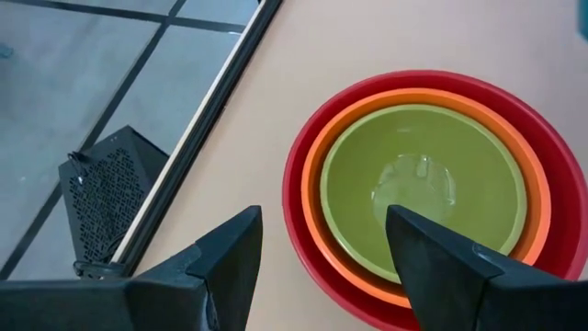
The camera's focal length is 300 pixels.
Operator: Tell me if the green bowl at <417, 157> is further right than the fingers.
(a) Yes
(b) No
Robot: a
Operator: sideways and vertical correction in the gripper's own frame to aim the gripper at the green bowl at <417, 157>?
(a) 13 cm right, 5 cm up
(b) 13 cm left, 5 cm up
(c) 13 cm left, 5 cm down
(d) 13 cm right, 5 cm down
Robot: d
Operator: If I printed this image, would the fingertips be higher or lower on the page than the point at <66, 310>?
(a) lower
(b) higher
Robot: b
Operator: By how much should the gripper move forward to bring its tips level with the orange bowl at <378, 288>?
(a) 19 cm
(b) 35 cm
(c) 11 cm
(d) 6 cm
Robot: c
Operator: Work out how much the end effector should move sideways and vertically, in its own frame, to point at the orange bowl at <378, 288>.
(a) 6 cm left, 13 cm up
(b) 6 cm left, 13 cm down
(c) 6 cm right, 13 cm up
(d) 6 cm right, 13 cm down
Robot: d
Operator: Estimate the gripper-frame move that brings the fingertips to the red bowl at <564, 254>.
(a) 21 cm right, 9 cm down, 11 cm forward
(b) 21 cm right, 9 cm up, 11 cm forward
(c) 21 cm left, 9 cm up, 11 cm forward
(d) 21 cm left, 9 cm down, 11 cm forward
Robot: a
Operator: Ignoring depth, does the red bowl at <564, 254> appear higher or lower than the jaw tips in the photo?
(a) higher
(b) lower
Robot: b
